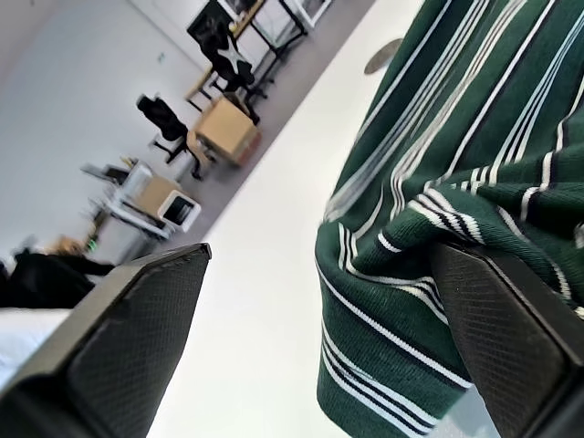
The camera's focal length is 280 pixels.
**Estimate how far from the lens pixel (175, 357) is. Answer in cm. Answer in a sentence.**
It's 7.8 cm away.

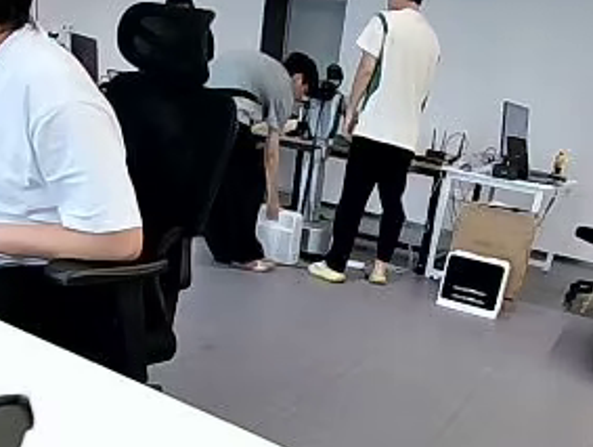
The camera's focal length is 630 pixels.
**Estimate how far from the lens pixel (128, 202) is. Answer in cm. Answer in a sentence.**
It's 113.7 cm away.

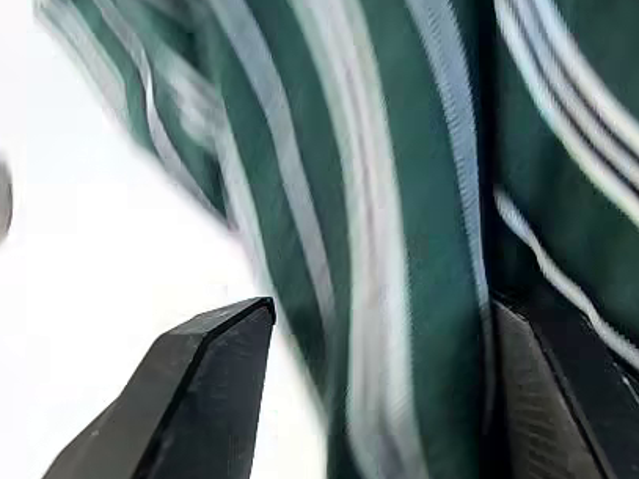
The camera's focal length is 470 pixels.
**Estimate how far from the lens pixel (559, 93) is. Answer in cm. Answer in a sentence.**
It's 8.2 cm away.

